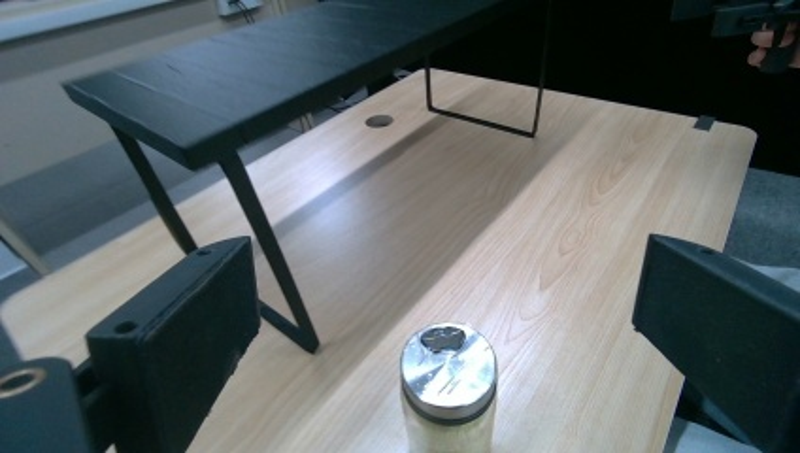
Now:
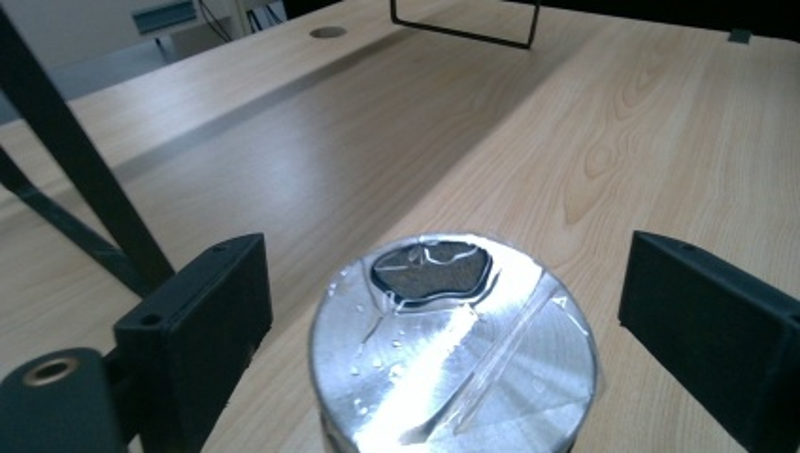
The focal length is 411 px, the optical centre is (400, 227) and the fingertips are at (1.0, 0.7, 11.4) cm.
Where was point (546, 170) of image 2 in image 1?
[532, 248]
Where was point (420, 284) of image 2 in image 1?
[439, 344]
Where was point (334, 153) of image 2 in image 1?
[388, 235]
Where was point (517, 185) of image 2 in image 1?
[511, 260]
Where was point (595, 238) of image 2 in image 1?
[556, 300]
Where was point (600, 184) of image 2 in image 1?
[568, 259]
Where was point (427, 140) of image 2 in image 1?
[452, 223]
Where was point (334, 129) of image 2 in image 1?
[387, 214]
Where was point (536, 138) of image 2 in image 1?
[528, 222]
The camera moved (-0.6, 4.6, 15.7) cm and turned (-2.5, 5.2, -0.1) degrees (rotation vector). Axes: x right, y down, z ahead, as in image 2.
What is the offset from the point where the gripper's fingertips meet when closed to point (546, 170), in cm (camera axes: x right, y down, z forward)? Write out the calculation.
In image 1: (532, 248)
Lens distortion: small
Corrected for the turn = (532, 248) rotated by (2.5, -5.2, 0.1) degrees = (492, 230)
Disparity in y = 230 - 170 = 60 px
Pixels from centre = 230 - 227 = 3 px
Depth = (focal length · move down - pixels from centre · move ahead) / disparity = (411 · 4.6 - 3 · 15.7) / 60 = (1890.6 - 47.1) / 60 = 1843.5 / 60 = 30.7 cm
Right of the camera = (x - centre x) · depth / focal length = (546 - 400) · 30.7 / 411 = 10.9 cm
Down from the camera = (y - centre y) · depth / focal length = (170 - 227) · 30.7 / 411 = -4.3 cm
Offset = (right, down, depth) - fingertips = (10.9, -4.3, 30.7) - (1.0, 0.7, 11.4) = (9.9, -5.0, 19.3) cm
Between the fingers? no
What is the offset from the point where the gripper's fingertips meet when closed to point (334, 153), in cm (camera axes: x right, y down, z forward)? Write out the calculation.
In image 1: (388, 235)
Lens distortion: small
Corrected for the turn = (388, 235) rotated by (2.5, -5.2, 0.1) degrees = (350, 217)
Disparity in y = 217 - 153 = 64 px
Pixels from centre = 217 - 227 = -10 px
Depth = (focal length · move down - pixels from centre · move ahead) / disparity = (411 · 4.6 - (-10) · 15.7) / 64 = (1890.6 - (-157)) / 64 = 2047.6 / 64 = 32.0 cm
Right of the camera = (x - centre x) · depth / focal length = (334 - 400) · 32.0 / 411 = -5.1 cm
Down from the camera = (y - centre y) · depth / focal length = (153 - 227) · 32.0 / 411 = -5.8 cm
Offset = (right, down, depth) - fingertips = (-5.1, -5.8, 32.0) - (1.0, 0.7, 11.4) = (-6.1, -6.5, 20.6) cm
Between the fingers? no
